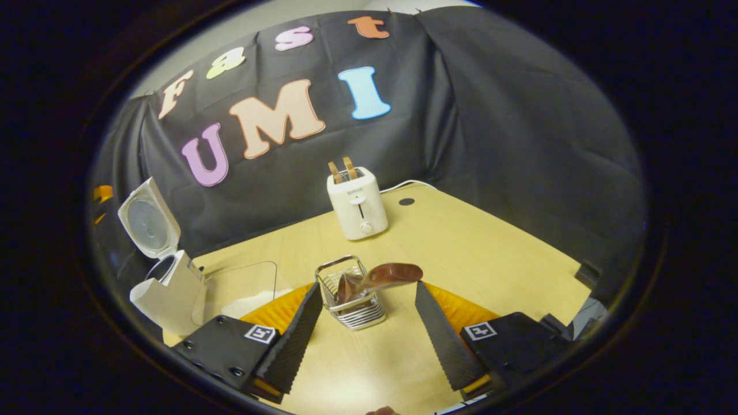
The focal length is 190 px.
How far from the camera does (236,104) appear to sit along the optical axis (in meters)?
0.500

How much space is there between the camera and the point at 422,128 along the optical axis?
74.5cm

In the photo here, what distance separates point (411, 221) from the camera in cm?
51.4

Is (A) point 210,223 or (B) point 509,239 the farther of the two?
(A) point 210,223

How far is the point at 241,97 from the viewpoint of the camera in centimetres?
49.3

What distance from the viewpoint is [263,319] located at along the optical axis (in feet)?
0.261

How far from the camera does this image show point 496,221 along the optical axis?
41.1 centimetres

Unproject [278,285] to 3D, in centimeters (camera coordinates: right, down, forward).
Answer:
(-21.3, 19.6, 36.9)

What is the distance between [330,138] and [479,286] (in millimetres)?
744

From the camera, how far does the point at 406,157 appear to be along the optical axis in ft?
2.535

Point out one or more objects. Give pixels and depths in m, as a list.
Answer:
- table (473, 248): 0.354 m
- toaster (357, 202): 0.425 m

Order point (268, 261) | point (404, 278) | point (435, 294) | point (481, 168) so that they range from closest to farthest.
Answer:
point (435, 294)
point (404, 278)
point (268, 261)
point (481, 168)

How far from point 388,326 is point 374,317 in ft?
0.118

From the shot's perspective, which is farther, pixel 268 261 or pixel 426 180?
pixel 426 180

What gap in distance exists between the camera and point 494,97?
501 mm

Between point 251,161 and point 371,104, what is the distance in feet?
1.892

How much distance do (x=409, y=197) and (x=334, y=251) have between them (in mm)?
364

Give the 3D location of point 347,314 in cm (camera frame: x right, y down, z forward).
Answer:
(-2.8, 15.6, 21.2)
